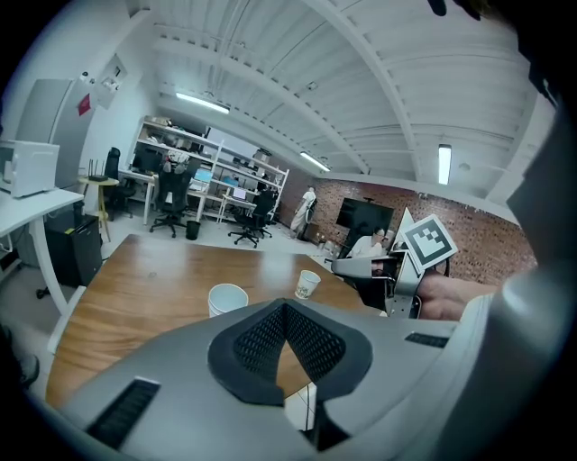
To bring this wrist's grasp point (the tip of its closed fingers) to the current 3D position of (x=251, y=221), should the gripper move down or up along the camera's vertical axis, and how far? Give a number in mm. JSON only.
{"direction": "up", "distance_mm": 137}

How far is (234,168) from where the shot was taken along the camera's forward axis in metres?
3.100

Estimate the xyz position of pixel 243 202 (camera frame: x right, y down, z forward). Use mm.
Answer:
(-968, -566, 3087)

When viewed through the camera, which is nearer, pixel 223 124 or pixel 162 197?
pixel 162 197

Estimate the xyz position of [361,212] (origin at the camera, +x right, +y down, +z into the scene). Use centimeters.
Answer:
(175.4, -30.5, 286.7)

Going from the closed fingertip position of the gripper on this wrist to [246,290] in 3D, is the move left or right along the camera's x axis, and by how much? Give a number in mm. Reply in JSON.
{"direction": "left", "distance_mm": 131}

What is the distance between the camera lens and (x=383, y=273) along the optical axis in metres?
0.173

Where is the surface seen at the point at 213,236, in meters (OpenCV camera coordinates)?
(-1.350, 0.191, 2.379)

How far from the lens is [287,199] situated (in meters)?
6.338

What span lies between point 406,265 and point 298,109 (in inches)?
110.35

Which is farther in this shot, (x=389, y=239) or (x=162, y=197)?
(x=389, y=239)

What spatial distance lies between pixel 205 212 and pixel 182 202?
132.1 centimetres

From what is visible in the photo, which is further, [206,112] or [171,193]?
[206,112]

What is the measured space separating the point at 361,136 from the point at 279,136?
221.9 cm

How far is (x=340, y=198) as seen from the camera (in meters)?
4.280

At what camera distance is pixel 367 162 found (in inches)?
131.05

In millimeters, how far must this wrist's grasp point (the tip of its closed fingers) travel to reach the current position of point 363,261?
145

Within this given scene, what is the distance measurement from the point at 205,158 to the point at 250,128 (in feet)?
5.165

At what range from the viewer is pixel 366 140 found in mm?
2399

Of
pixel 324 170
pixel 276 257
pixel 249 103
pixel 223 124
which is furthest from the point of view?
pixel 324 170

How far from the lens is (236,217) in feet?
8.452

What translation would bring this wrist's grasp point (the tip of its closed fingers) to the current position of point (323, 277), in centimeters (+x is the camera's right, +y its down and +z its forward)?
(19.6, 22.5, 58.2)

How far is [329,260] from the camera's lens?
317.9 centimetres

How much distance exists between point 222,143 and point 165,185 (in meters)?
1.770

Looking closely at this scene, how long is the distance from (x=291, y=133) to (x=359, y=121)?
193.6cm

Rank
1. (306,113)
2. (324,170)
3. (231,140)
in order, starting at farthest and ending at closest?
(324,170) > (231,140) > (306,113)

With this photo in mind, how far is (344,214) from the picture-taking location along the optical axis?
10.433 ft
